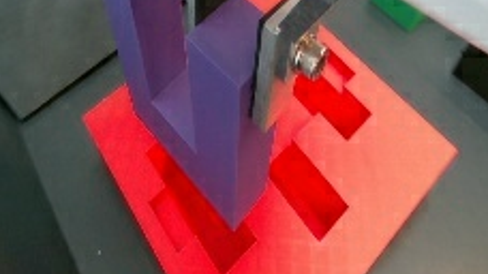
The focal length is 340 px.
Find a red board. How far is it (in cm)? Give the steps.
Position in the image: (352, 161)
Opposite edges: (161, 266), (426, 122)
Size in the image = sqrt((426 - 161)**2 + (266 - 122)**2) = 302 px
Physical size ~ 23.8 cm
Distance = focal length * physical size / size in the image = 340 * 23.8 / 302 = 26.8 cm
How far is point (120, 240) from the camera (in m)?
0.311
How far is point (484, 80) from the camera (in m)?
0.348
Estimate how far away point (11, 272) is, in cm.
22.7
